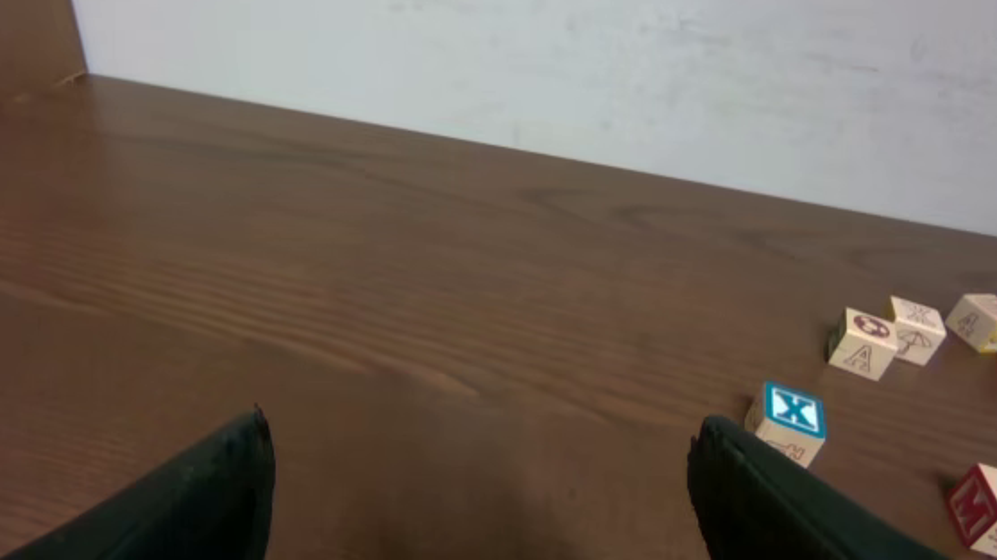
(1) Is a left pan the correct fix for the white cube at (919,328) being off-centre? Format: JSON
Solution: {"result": "no"}
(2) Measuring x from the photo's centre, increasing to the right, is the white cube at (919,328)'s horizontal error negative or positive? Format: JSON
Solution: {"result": "positive"}
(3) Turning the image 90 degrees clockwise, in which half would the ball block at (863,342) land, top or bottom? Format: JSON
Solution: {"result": "bottom"}
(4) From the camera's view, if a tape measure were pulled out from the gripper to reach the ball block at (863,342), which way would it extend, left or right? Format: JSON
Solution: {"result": "right"}
